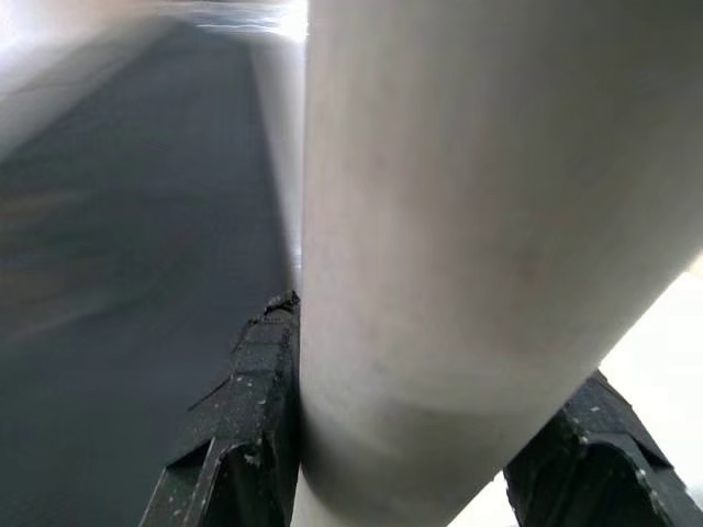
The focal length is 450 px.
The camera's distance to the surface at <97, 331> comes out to 0.214 m.
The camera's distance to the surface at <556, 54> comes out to 0.042 m.
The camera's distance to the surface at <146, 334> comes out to 0.216 m.
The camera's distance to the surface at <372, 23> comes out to 0.045 m.
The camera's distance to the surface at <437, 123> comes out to 0.046 m.
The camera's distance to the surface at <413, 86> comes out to 0.046 m.
